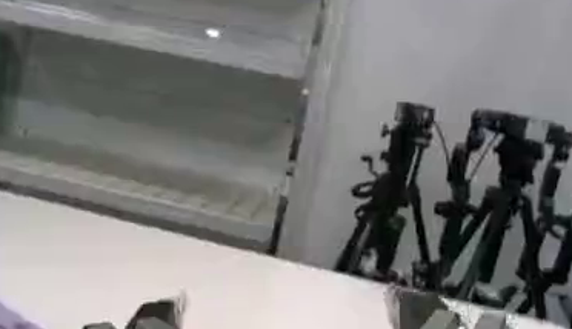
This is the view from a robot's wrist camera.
Point <571, 274> — depth? Round it. Tell me briefly. Point <571, 274> is at a depth of 1.5m.
Depth-wise, how much farther is point <351, 271> than the table located at <89, 274>? Round it. Tell me briefly. Compared with the table located at <89, 274>, point <351, 271> is farther from the lens by 0.6m.
What's the length of the vector from the table located at <89, 274> to point <351, 271>? Round it. Tell me briefly. The estimated distance from point <351, 271> to the table located at <89, 274> is 0.7m.
If I'm looking through this camera, how far away is point <46, 46>? Round it. Tell me briefly. The z-distance from the camera to point <46, 46> is 1.5m.
If you measured straight from point <571, 274> to point <526, 308> with a ruler, what would you get? Round it. Tell me briefly. Taking depth into account, point <571, 274> and point <526, 308> are 0.3m apart.
